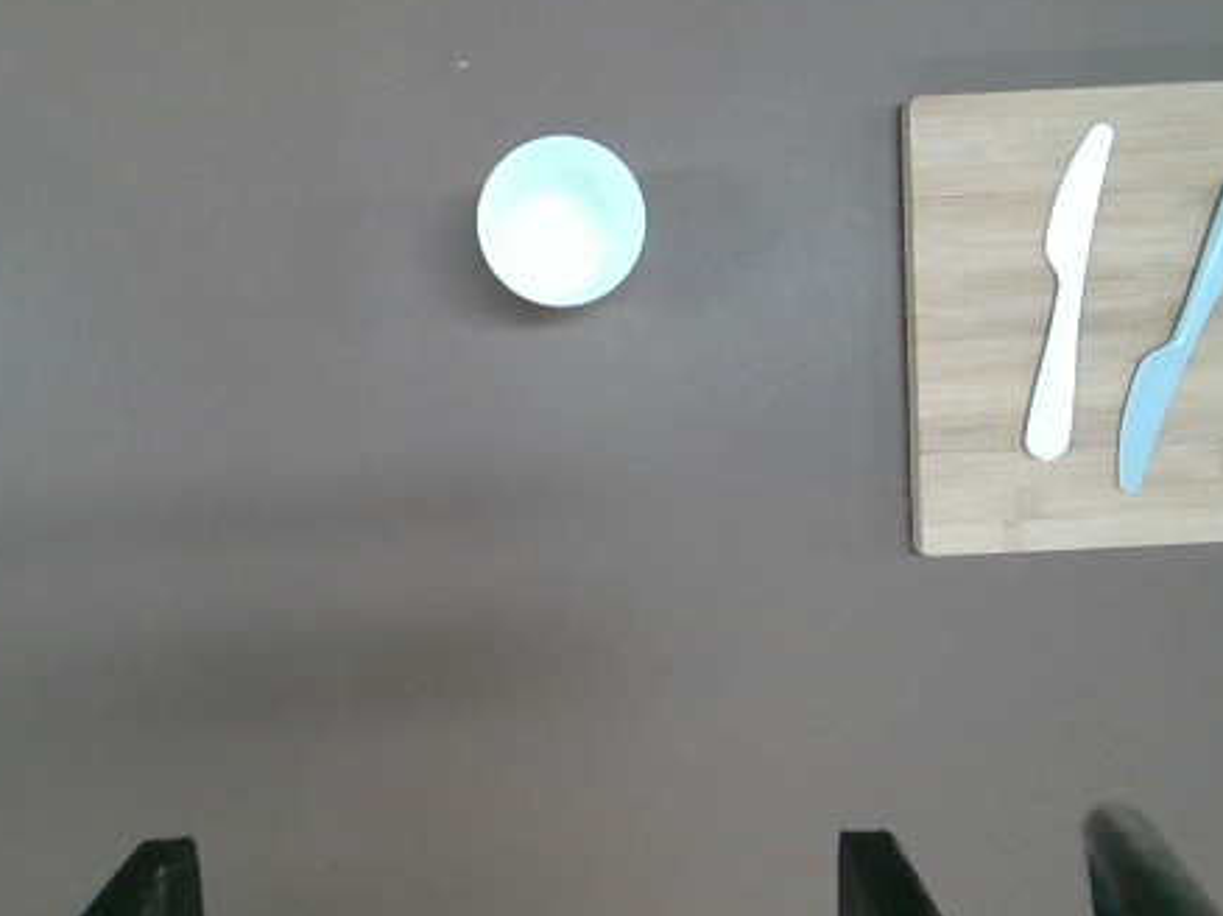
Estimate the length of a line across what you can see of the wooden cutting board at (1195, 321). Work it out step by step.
Actual span ≈ 23.6 cm
Edge pixels: (1185, 86), (1205, 541)
Apparent span = √((1205 - 1185)² + (541 - 86)²) = 455 px
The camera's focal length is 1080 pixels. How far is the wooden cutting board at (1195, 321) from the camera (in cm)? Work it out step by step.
Depth = focal length · actual span / apparent span = 1080 · 23.6 / 455 = 56.0 cm
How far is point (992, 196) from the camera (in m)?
0.55
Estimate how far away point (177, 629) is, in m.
0.59
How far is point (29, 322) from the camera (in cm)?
57.4
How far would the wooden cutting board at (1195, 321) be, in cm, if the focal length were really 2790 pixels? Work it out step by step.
Depth = focal length · actual span / apparent span = 2790 · 23.6 / 455 = 144.7 cm
